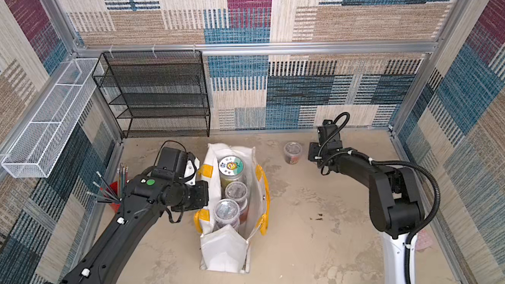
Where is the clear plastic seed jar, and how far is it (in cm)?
(293, 150), 111.1 cm
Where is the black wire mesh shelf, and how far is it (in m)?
(149, 93), 1.122 m
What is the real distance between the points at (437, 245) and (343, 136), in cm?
51.2
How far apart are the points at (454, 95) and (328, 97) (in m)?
0.41
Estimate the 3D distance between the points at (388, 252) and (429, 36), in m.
0.75
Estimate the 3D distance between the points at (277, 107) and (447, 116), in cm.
58.9
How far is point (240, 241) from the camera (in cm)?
69.3
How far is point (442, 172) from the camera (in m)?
0.99
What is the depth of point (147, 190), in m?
0.55
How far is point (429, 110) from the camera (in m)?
1.04
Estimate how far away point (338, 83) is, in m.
1.10
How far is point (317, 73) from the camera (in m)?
1.07
